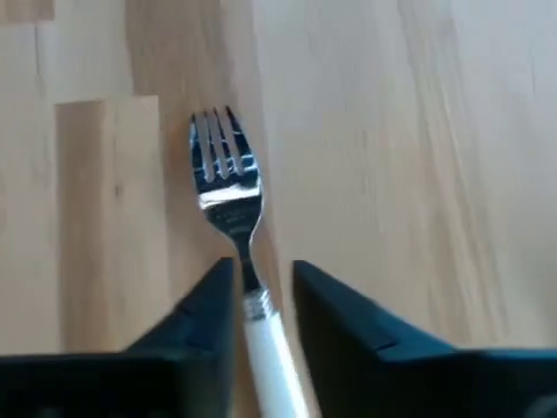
**In this wrist-cam shot, is the white-handled fork located at (229,185) on the left or the right side of the fingers?
(1) left
(2) right**
1

**Is the white-handled fork located at (229,185) beyond where the jaws end up after a 3 inches advance along their pointing direction?
(1) Yes
(2) No**
2

**Along the direction of approach, how far does the handle located at (262,341) lie ahead of the tips, in inches?**
0.4 inches.

**Self-check: in my camera frame, up or down to aim at the white-handled fork located at (229,185)?
(1) up
(2) down**
1

**Determine the lateral and vertical displacement of the end effector required to align it with the handle located at (262,341) in the end effector's frame.
(1) 0.1 inches left / 1.3 inches down
(2) 0.1 inches left / 1.3 inches up**
1

